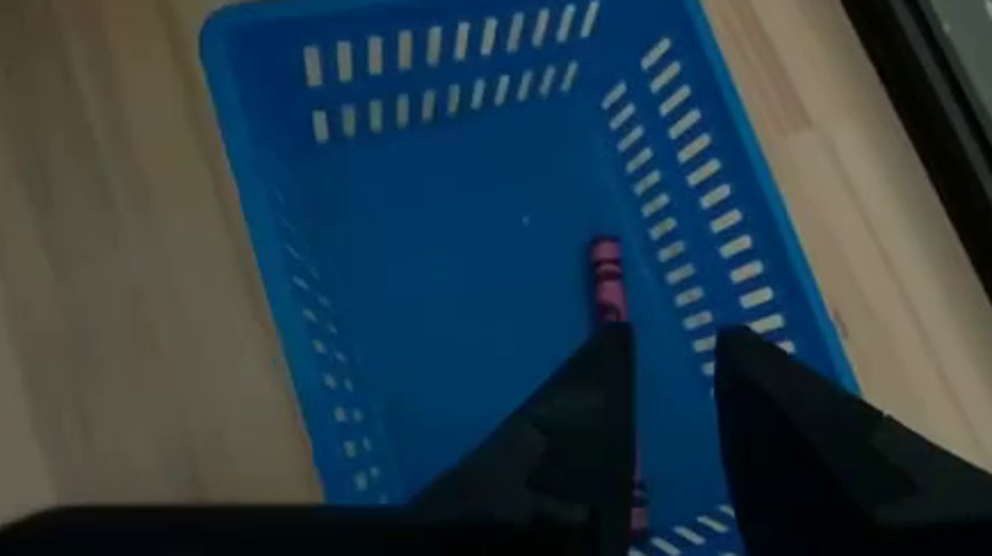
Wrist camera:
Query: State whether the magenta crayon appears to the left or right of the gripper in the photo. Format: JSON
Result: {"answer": "left"}
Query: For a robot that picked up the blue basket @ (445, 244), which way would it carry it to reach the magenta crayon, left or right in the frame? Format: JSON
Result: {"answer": "right"}
